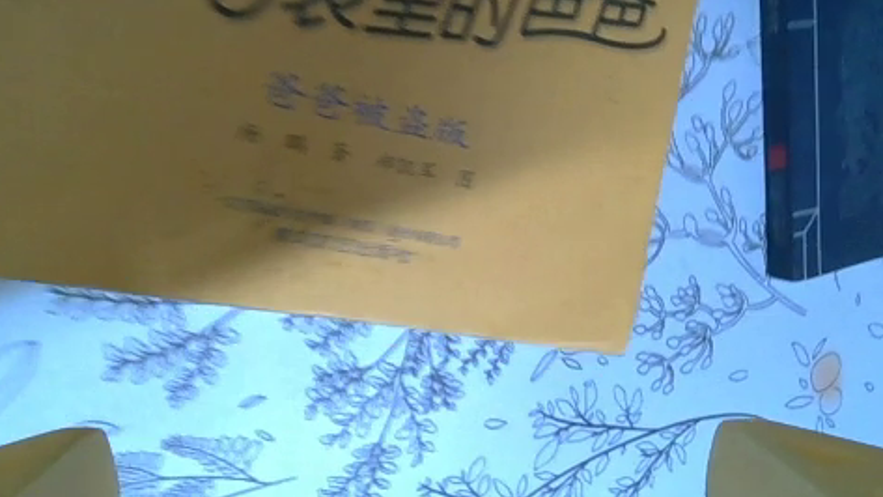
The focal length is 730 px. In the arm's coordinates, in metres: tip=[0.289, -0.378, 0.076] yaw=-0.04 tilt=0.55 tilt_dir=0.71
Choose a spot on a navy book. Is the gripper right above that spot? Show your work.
Navy book: pixel (870, 4)
Where the gripper would land: (290, 337)
Offset right in the picture ≈ 0.158 m
Offset up in the picture ≈ 0.073 m
Picture right, in the arm's axes = (cos(yaw), sin(yaw)) = (cos(-0.04), sin(-0.04)) = (0.999, -0.040)
Picture up, in the arm's axes = (-sin(yaw), cos(yaw)) = (0.040, 0.999)
Move = offset right × picture right + offset up × picture up = 0.158 × (0.999, -0.040) + 0.073 × (0.040, 0.999) = (0.161, 0.067) m
Goal = tip + move = (0.289, -0.378) + (0.161, 0.067) = (0.450, -0.311) m
Length of the move = √(0.161² + 0.067²) = 0.174 m
Lined up (within 0.02 m)? 0.174 ≥ 0.02, so no
